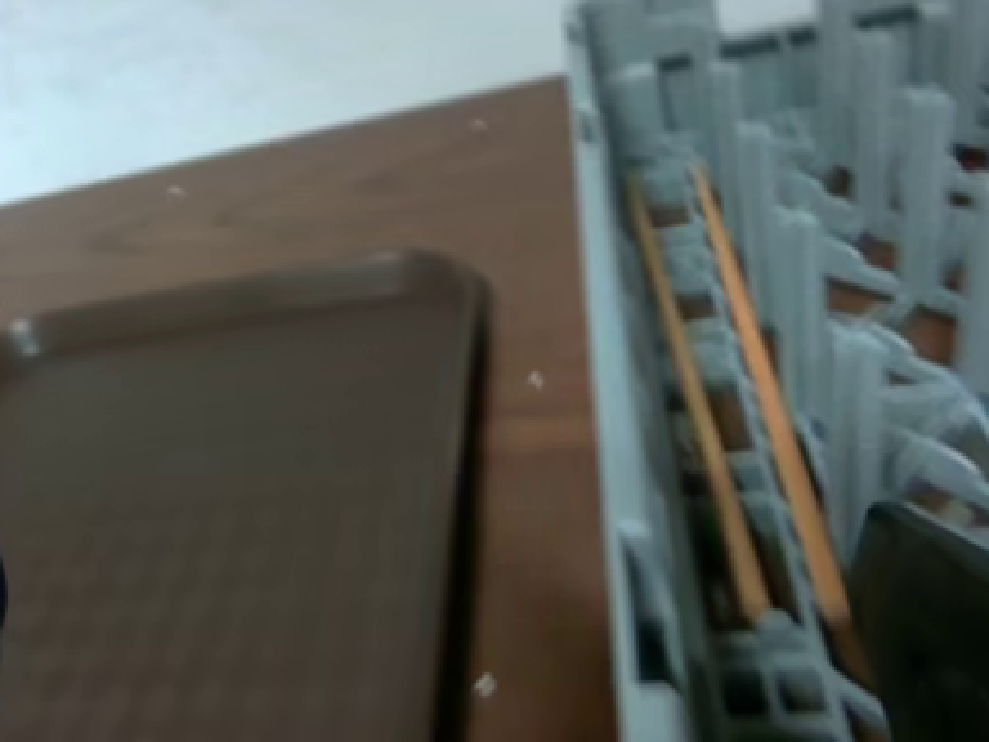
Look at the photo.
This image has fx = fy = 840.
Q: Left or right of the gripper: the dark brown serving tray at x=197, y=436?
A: left
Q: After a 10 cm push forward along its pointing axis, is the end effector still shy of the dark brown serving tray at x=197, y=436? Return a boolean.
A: true
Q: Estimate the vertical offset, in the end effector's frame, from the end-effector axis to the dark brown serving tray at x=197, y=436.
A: down 15.0 cm
